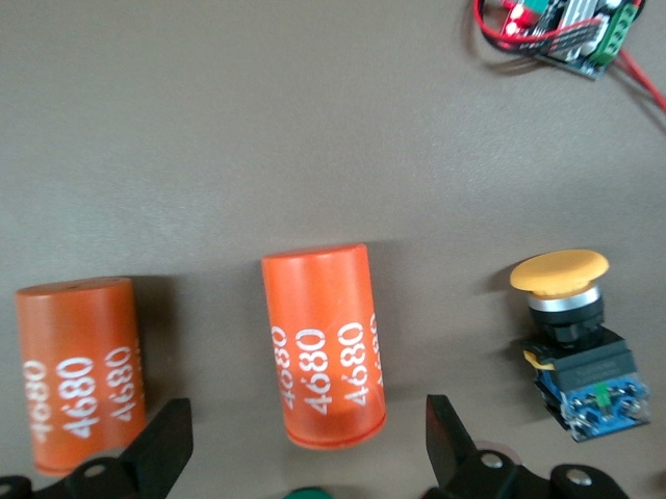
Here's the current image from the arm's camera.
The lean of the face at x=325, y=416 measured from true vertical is 82 degrees.
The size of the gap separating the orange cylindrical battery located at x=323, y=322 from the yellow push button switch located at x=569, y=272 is 2.5 in.
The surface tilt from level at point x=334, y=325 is 20 degrees.
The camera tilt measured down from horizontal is 84 degrees.
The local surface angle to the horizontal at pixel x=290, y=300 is 25 degrees.
